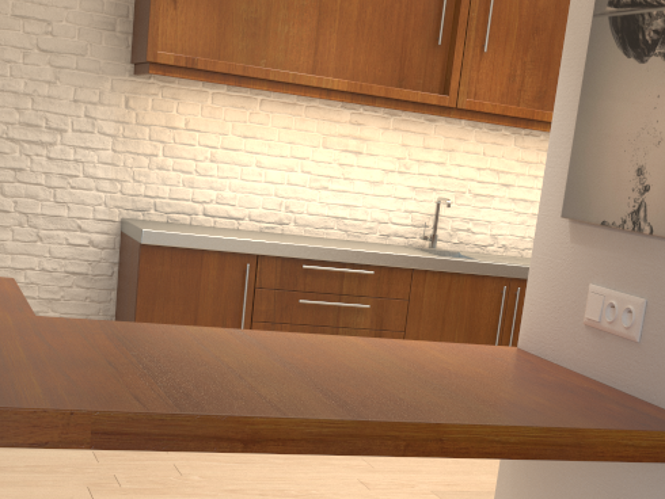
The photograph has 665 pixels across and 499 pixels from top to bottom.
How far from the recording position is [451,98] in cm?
659

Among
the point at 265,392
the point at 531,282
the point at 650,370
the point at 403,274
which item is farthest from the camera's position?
the point at 403,274

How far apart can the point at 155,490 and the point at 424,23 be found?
308 centimetres

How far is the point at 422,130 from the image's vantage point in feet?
23.2

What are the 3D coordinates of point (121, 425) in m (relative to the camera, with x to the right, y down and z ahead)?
(-0.38, 0.31, 2.12)

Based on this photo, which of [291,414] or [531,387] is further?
[531,387]

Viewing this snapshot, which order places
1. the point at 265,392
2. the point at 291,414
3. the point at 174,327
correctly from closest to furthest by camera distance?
the point at 291,414, the point at 265,392, the point at 174,327

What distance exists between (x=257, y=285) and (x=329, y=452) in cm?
399

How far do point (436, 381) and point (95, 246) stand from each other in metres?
4.06

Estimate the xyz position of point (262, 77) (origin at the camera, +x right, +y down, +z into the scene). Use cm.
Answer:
(-35, -85, 625)

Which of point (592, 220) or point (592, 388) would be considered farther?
point (592, 220)

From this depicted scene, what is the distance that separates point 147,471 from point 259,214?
2.17m

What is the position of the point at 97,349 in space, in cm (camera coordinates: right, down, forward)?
(-53, 22, 268)

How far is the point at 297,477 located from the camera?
5132 mm

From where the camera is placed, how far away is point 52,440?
2081 mm

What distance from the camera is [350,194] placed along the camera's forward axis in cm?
696

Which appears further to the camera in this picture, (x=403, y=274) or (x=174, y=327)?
(x=403, y=274)

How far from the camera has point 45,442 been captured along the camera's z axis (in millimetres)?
2077

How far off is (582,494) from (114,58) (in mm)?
4165

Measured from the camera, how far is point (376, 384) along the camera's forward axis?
8.69 ft

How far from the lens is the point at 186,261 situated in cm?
608

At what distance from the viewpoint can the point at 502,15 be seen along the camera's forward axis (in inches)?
263

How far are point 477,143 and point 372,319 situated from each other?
4.57ft
